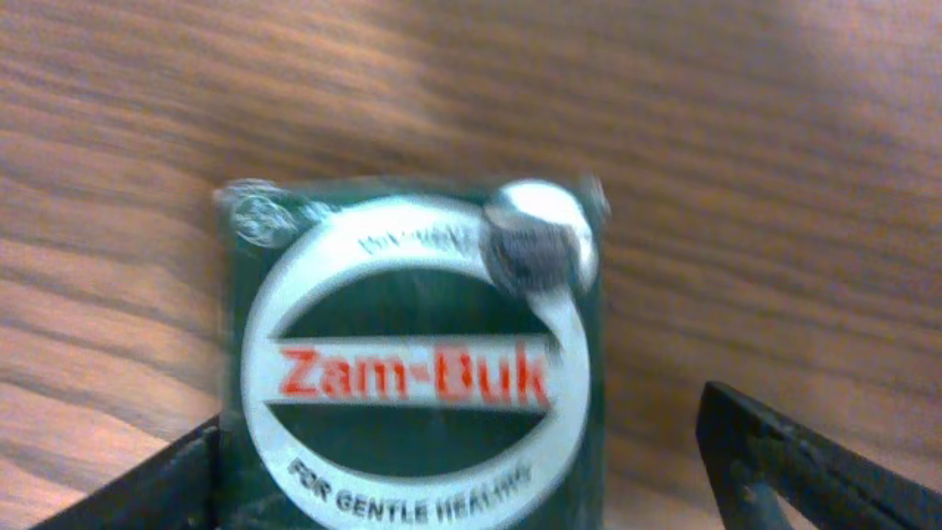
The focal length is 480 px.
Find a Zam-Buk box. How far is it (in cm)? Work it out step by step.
Location: (414, 417)
Endpoints: (228, 354), (601, 354)
Size in the image = 601 - 228 = 373 px
Real size ~ 6.2 cm
Depth = focal length * real size / size in the image = 480 * 6.2 / 373 = 8.0 cm
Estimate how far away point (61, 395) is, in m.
0.104
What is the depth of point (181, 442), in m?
0.073
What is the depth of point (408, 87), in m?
0.106
